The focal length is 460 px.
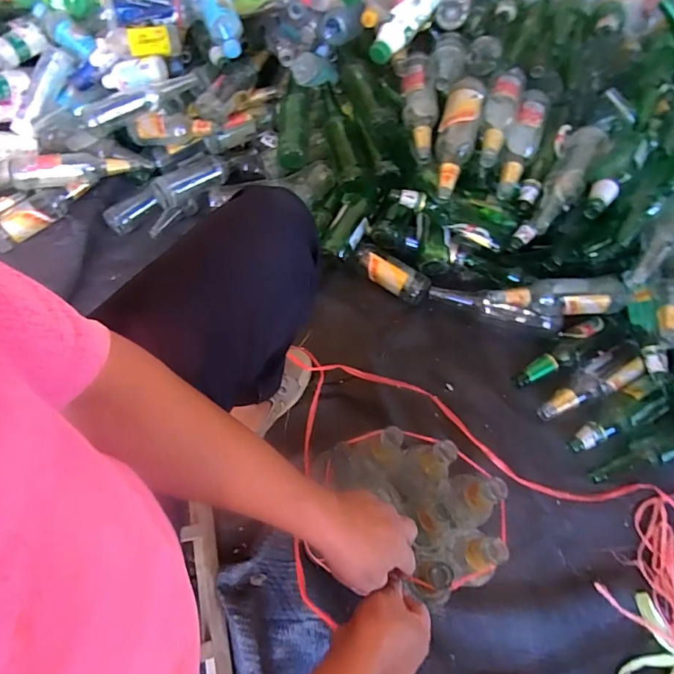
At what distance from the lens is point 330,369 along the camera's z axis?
870 mm

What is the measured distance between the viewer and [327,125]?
0.96 m

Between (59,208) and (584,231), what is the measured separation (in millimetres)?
1118

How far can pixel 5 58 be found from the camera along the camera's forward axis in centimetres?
97.6

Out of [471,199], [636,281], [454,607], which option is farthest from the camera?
[471,199]

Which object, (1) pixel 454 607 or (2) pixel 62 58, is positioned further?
(2) pixel 62 58

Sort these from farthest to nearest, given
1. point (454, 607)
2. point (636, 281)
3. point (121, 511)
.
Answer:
point (636, 281)
point (454, 607)
point (121, 511)

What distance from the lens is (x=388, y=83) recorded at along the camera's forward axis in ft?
3.30

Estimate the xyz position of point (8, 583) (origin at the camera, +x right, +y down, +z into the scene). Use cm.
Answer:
(-15.5, 11.4, 22.1)

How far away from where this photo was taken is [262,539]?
77.5cm

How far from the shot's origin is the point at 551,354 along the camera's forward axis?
0.92 metres

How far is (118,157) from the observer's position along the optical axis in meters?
1.00

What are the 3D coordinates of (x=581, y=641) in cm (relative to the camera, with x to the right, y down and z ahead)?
(35.8, 44.3, 74.7)

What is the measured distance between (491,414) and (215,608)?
56.2cm

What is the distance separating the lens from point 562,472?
33.02 inches

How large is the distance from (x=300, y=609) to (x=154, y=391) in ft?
1.72

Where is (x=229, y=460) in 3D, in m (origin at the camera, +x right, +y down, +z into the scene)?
(-0.092, 0.102, 0.395)

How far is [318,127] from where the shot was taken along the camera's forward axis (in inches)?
39.98

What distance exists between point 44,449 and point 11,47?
1.16 m

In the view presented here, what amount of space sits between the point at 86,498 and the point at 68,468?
22 millimetres

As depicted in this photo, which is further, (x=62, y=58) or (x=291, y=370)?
(x=62, y=58)

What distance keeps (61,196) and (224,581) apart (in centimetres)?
86.4

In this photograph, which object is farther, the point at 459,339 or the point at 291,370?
the point at 459,339
